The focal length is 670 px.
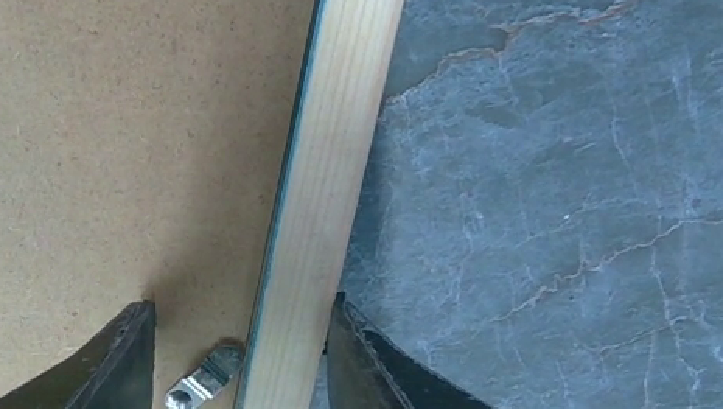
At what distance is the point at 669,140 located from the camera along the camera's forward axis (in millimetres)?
166

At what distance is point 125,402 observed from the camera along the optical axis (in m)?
0.098

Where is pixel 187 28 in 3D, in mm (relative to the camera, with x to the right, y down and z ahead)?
(-36, -36, 135)

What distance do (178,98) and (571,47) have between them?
0.281 feet

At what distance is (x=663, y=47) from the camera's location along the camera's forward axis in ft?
0.526

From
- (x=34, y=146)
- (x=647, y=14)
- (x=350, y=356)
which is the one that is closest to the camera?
(x=350, y=356)

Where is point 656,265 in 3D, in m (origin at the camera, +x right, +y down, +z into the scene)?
(0.069, 0.015, 0.172)

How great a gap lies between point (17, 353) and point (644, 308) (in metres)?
0.150

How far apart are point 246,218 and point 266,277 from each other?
0.014 m

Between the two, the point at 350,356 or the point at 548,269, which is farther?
the point at 548,269

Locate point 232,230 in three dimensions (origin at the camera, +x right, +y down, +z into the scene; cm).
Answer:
(-2.9, 0.6, 14.7)

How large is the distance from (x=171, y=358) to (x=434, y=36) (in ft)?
0.308

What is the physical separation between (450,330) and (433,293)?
1.1 centimetres

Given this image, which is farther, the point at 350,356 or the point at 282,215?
the point at 282,215

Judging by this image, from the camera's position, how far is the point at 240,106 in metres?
0.141

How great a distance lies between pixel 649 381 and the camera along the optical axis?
18.0cm

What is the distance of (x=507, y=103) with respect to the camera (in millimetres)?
158

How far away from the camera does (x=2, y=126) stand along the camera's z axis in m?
0.133

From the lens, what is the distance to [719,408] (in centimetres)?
18.5

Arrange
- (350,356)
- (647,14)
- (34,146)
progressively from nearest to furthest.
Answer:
(350,356) < (34,146) < (647,14)

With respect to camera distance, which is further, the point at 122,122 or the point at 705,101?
the point at 705,101

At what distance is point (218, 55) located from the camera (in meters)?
0.137

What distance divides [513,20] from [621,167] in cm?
4.2
